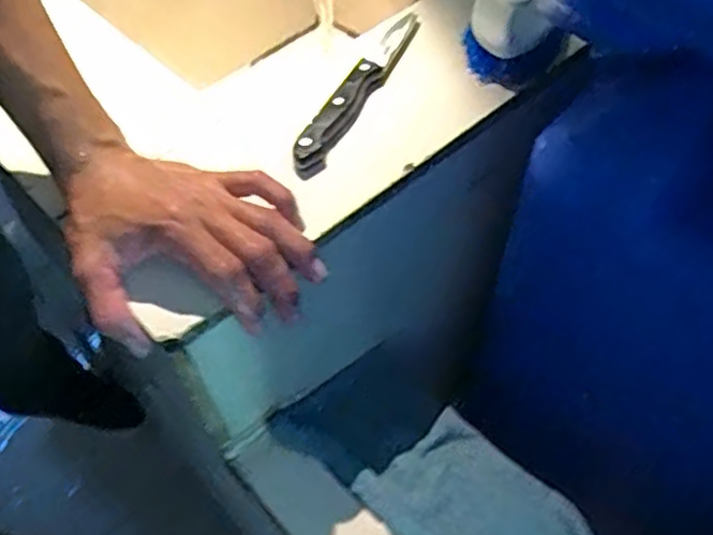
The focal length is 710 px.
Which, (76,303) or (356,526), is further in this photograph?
(76,303)

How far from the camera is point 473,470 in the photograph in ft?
1.607

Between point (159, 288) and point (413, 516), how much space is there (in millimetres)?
218

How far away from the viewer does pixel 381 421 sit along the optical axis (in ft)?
1.671

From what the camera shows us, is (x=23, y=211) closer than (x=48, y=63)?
No

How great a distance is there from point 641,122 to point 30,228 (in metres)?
0.713

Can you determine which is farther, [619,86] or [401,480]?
[401,480]

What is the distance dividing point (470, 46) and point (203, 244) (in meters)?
0.253

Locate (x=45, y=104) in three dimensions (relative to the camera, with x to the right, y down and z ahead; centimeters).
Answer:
(-17.7, -9.3, 40.0)

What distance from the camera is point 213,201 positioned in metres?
0.406

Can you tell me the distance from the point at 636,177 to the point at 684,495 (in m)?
0.230

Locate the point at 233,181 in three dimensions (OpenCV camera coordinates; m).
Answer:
(-0.074, -0.051, 0.423)

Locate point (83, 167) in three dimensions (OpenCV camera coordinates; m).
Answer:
(-0.159, -0.058, 0.410)

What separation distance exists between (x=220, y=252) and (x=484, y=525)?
24.3 centimetres

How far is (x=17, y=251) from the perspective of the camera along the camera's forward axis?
843mm

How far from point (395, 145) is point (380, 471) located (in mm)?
333

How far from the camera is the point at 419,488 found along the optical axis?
1.568 feet

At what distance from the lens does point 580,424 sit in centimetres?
52.2

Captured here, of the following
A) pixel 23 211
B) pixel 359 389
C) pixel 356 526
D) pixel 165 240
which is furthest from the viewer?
pixel 23 211

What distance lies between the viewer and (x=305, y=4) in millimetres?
1102

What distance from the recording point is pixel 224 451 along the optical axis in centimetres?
48.0

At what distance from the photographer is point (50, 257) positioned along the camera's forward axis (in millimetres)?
860

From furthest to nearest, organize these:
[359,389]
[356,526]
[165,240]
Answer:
[359,389]
[356,526]
[165,240]
